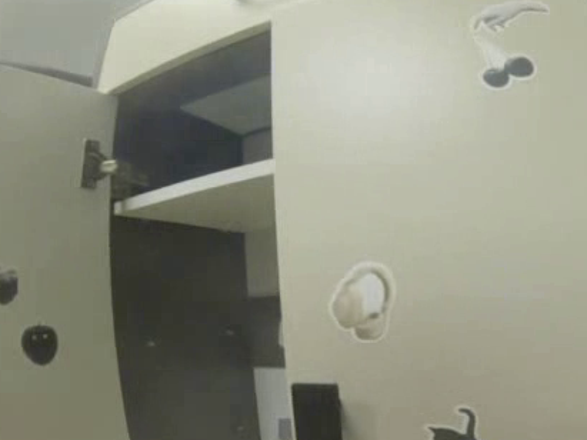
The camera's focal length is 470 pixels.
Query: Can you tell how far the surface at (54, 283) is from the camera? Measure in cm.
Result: 40.6 cm.
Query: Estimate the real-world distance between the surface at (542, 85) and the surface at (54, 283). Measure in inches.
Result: 17.8 in.
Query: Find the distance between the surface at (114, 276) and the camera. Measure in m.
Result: 0.475 m.
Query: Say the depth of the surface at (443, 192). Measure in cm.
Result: 29.5 cm.
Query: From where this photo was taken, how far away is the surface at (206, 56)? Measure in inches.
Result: 18.0 in.
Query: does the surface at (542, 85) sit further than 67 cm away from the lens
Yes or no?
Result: No.
